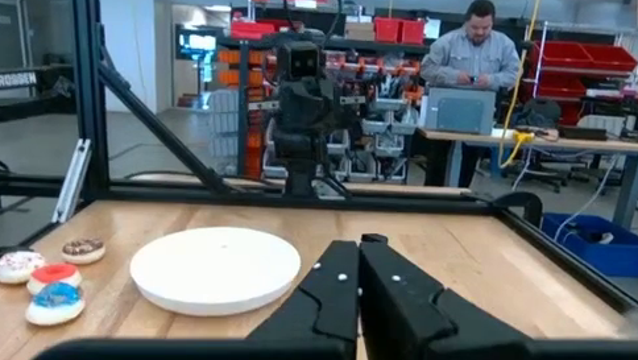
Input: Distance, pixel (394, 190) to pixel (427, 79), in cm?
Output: 158.2
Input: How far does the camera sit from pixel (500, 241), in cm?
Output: 66.1
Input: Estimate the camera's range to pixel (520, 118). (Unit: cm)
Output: 271.4
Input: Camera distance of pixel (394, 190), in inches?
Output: 33.4
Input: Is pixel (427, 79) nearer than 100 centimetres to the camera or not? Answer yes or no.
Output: No
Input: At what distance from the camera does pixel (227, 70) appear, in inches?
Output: 103.8
